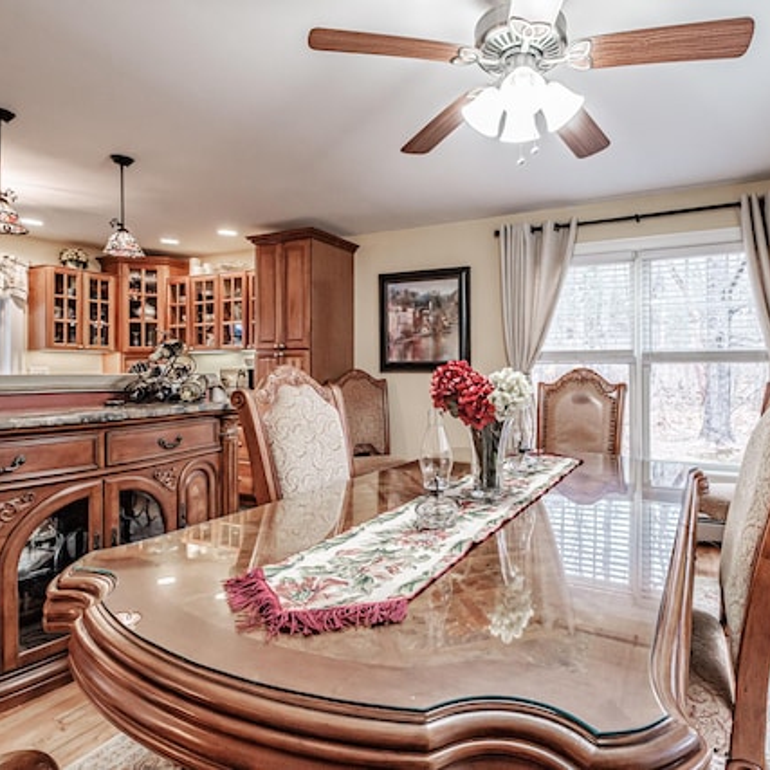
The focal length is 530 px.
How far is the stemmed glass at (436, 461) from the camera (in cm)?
132.0
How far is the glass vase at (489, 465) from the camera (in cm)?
153.9
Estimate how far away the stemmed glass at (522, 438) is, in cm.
200.6
